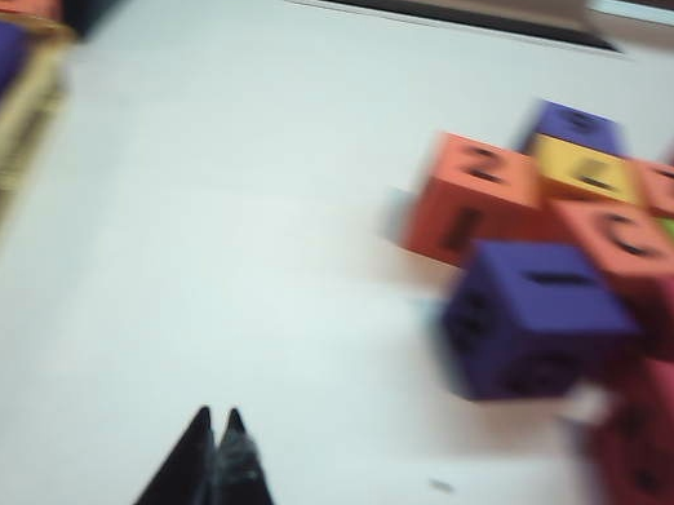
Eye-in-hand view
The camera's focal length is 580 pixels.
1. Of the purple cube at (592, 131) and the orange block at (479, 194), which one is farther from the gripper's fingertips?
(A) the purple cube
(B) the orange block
A
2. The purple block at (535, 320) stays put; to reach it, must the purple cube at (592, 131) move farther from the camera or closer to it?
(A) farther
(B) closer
B
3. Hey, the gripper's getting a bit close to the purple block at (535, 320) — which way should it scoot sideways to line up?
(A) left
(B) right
B
